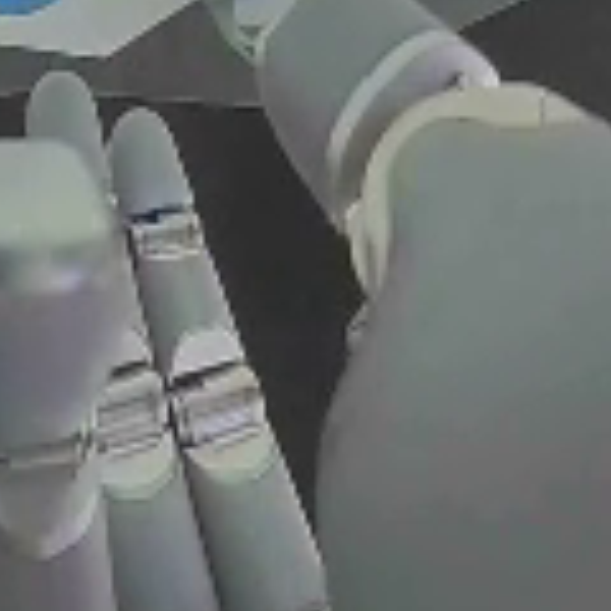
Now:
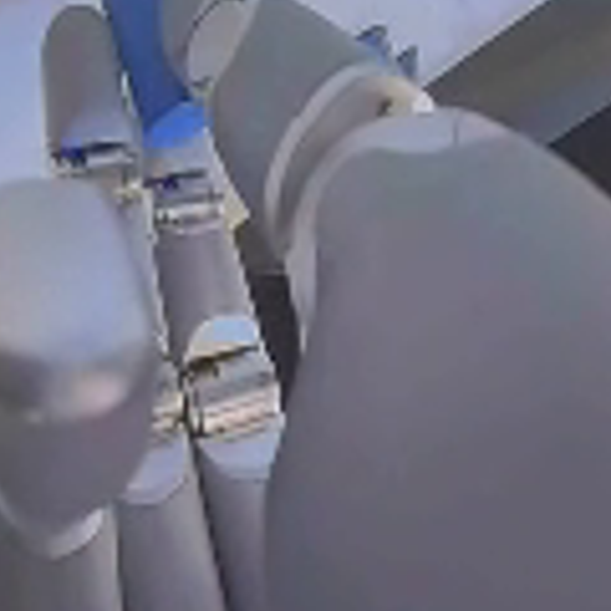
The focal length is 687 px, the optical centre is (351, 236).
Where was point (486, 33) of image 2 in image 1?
out of view
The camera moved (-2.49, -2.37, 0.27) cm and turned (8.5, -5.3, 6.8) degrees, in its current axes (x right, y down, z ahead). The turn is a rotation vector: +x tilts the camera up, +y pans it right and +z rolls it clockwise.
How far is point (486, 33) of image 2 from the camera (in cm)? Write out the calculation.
Same point in image 1: out of view, so can't triangulate
Depth ≈ 34.5 cm
